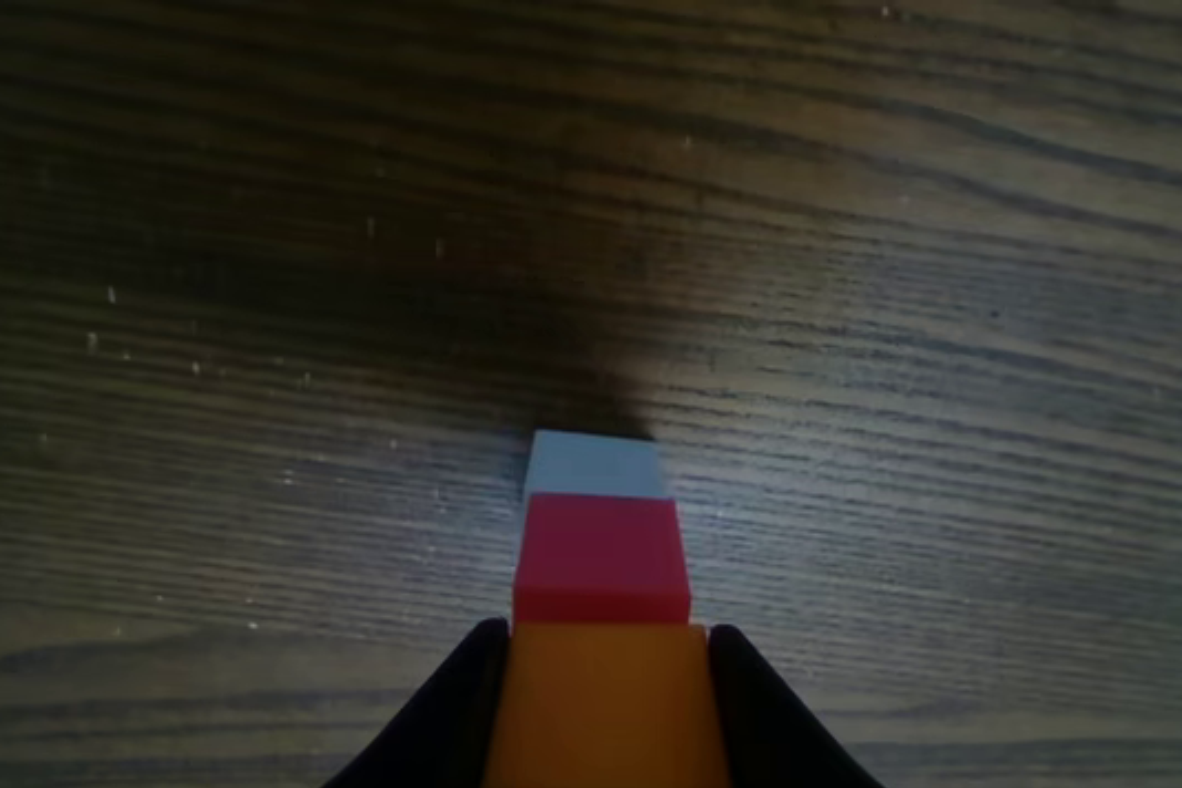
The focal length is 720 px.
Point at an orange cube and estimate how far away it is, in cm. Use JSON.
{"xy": [605, 720], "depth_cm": 7.8}
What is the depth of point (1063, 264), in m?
0.14
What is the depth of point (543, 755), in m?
0.07
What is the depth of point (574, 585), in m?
0.10
